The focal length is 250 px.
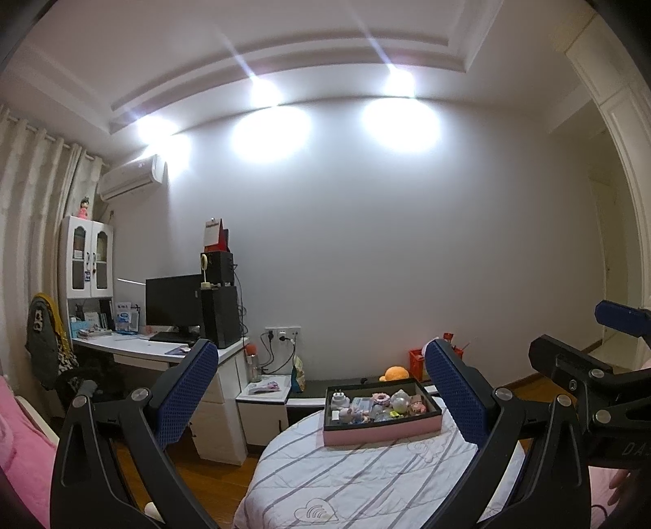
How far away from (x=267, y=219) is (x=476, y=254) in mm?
1545

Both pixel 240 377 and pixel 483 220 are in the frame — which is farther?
pixel 483 220

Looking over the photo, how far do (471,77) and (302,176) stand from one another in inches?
66.29

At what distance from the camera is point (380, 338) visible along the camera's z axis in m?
1.608

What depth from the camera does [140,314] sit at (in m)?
1.740

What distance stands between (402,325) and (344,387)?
1.024 m

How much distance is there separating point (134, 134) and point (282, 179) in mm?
1638

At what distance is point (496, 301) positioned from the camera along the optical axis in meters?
1.568

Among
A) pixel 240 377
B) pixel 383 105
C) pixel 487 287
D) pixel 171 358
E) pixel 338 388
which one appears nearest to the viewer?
pixel 338 388

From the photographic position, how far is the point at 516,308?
1.550 meters

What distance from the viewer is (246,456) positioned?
47.16 inches

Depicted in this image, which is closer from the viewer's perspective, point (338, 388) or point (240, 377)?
point (338, 388)

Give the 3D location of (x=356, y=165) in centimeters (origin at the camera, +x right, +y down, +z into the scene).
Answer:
(26.4, -74.4, 169.6)

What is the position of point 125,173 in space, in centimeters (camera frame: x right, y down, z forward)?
(-181.9, -88.6, 169.4)

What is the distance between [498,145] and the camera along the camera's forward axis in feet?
5.364

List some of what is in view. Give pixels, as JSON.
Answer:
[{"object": "striped white cloth", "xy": [350, 484]}]

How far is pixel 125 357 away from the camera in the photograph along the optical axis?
3.764 ft

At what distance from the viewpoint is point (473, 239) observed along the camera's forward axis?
5.285 ft
